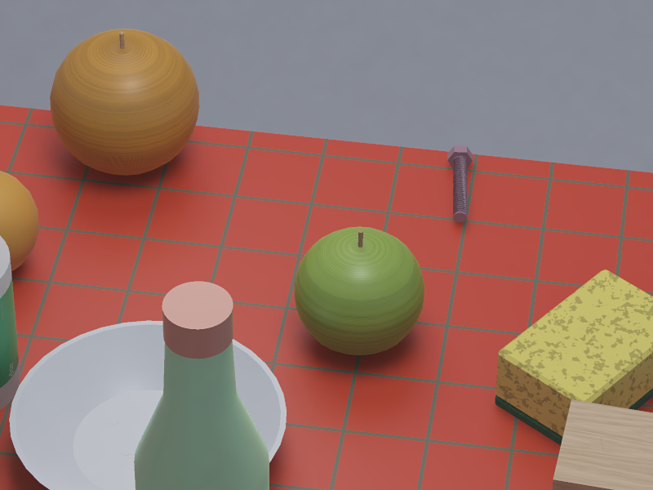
Operator: Please report the distance between the lens and the bolt seen at 459,180.
Robot: 161 cm
Operator: Is the camera more than 69 cm away from the spot at 145,190?
Robot: yep
Operator: The sponge seen at 580,356 — depth?
Robot: 146 cm
Operator: How far away does the spot at 57,314 sit from the point where this was shot?
Robot: 154 cm
Operator: Where along the depth axis is the spot at 631,328, counting from the camera?
Robot: 148 cm
Operator: At what distance from the camera does the spot at 104,469 appear?
Robot: 145 cm
Operator: Give me the direct distance from the spot at 181,48 to the spot at 228,345.
Robot: 200 cm
Operator: I'd like the distance from the camera to the spot at 181,48.
Robot: 319 cm
